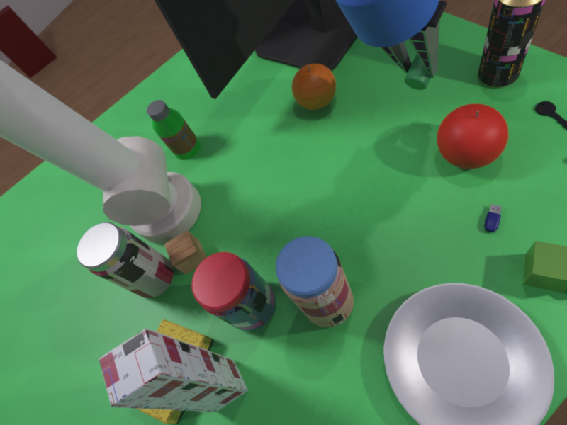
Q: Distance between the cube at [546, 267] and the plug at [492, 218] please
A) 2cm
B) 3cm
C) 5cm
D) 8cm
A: D
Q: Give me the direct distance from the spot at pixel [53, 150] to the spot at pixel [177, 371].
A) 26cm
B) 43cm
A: A
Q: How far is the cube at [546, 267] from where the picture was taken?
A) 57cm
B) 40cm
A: B
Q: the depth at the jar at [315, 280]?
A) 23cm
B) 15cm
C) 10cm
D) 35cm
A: D
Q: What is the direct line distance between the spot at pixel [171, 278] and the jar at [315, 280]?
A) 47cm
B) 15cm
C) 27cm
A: C
